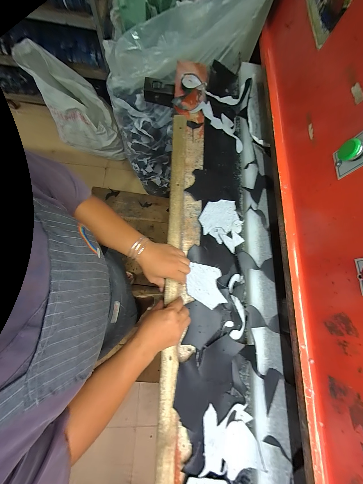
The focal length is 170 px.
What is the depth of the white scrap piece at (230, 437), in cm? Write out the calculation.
Opposite edges: (235, 404), (234, 480)
Actual size: about 17.0 cm
Size in the image = sqrt((235 - 234)^2 + (480 - 404)^2) = 76 px
Distance = focal length * actual size / size in the image = 170 * 17.0 / 76 = 38.0 cm
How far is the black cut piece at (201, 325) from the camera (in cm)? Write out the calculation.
Opposite edges: (198, 301), (198, 350)
Actual size: about 12.1 cm
Size in the image = 350 - 301 = 49 px
Distance = focal length * actual size / size in the image = 170 * 12.1 / 49 = 42.0 cm
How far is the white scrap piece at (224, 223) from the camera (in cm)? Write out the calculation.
Opposite edges: (232, 200), (232, 253)
Actual size: about 16.1 cm
Size in the image = 253 - 200 = 53 px
Distance = focal length * actual size / size in the image = 170 * 16.1 / 53 = 51.6 cm
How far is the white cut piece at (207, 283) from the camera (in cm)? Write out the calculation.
Opposite edges: (210, 266), (210, 309)
Actual size: about 11.5 cm
Size in the image = 309 - 266 = 43 px
Distance = focal length * actual size / size in the image = 170 * 11.5 / 43 = 45.5 cm
